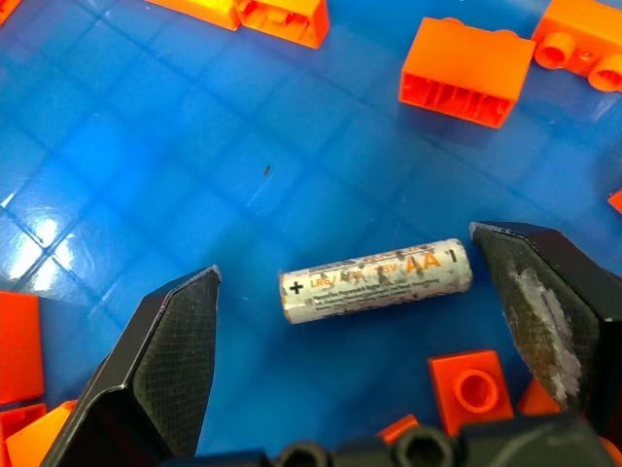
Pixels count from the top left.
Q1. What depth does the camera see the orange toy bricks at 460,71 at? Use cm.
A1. 10.5 centimetres.

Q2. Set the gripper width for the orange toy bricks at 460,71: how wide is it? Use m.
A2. 0.031 metres.

